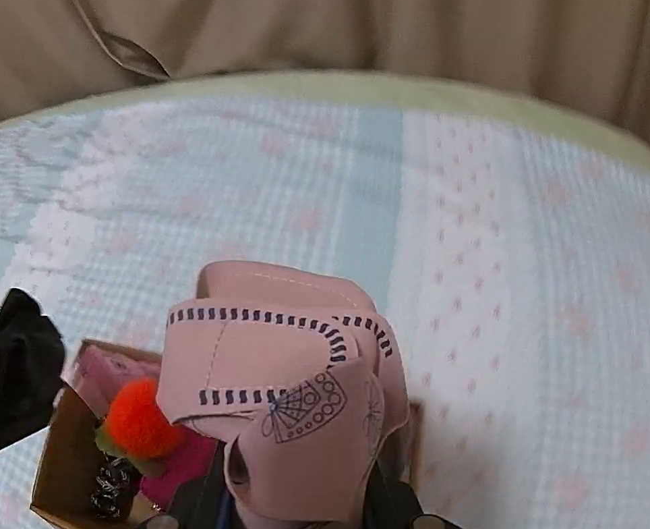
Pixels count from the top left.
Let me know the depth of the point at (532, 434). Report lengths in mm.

348 millimeters

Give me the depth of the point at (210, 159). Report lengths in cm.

60.1 centimeters

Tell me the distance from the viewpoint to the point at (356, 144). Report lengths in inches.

23.3 inches

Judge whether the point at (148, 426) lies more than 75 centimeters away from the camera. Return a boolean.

false

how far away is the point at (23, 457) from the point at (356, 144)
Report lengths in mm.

603 millimeters

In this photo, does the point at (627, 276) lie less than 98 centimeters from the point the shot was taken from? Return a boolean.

true

